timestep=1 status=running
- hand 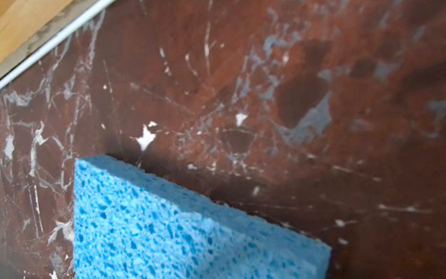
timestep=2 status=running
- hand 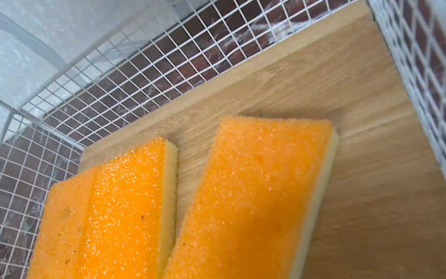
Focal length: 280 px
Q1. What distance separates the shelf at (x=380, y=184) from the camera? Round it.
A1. 13 cm

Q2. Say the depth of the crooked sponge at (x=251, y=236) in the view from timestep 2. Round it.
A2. 14 cm

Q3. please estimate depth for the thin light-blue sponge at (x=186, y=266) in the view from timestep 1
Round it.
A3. 10 cm

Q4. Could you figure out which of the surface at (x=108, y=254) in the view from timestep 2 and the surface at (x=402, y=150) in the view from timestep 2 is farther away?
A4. The surface at (x=108, y=254) in the view from timestep 2

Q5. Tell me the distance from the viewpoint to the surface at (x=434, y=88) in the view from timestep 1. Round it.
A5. 7 cm

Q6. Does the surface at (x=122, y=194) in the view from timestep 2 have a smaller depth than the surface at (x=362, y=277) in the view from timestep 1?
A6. No

